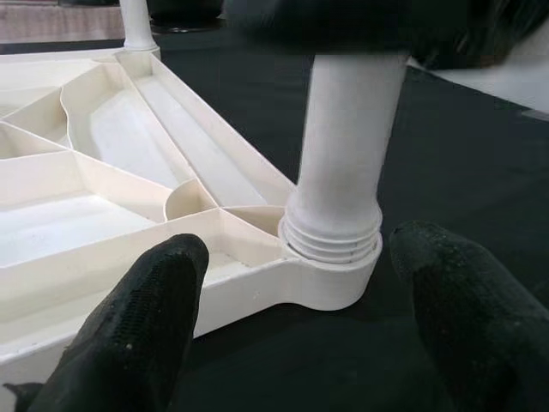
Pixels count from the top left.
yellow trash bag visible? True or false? false
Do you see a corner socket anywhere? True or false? true
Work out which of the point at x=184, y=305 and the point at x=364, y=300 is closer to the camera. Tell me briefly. The point at x=184, y=305, I think.
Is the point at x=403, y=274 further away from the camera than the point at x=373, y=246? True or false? false
